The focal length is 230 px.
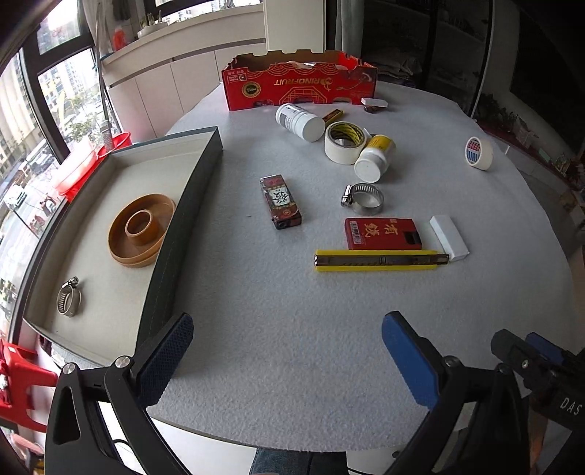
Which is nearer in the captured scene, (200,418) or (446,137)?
(200,418)

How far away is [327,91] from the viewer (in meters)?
0.344

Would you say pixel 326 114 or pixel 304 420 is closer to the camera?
pixel 304 420

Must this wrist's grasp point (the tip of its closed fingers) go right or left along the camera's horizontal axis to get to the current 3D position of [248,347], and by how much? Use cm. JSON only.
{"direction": "left", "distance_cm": 2.6}

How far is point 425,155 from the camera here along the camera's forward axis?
10.51 inches

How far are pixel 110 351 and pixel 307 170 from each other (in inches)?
10.74

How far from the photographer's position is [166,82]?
91.2 centimetres

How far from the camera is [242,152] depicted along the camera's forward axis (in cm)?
27.3

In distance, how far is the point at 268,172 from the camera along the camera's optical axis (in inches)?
9.69

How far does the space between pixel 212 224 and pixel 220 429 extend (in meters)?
0.177

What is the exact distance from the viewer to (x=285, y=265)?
0.590ft

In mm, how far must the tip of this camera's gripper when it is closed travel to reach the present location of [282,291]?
38

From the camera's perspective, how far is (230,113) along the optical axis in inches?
14.12

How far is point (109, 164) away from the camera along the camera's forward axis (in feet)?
0.854

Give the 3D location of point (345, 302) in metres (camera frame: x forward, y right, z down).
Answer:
(0.160, 0.043, 0.040)

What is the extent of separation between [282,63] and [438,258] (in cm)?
38.1

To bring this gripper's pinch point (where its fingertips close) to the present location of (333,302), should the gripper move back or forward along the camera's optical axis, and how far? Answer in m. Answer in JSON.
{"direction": "forward", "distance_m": 0.030}

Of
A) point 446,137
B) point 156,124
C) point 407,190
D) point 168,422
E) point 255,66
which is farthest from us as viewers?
point 156,124

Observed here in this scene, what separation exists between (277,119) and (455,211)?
271 millimetres

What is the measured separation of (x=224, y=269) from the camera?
18.0 centimetres

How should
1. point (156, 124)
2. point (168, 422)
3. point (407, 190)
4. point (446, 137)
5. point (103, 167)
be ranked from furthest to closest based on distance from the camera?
point (156, 124)
point (446, 137)
point (103, 167)
point (407, 190)
point (168, 422)

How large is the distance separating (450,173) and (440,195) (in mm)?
72

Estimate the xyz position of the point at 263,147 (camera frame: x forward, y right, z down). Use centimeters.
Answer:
(27.7, -3.2, -13.7)

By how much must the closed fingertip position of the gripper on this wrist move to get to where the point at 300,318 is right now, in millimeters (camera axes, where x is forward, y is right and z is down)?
(25, 10, 15)

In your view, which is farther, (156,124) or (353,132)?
(156,124)

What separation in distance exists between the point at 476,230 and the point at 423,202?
0.254 feet

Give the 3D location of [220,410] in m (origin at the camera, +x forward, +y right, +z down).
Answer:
(0.118, -0.045, 0.108)
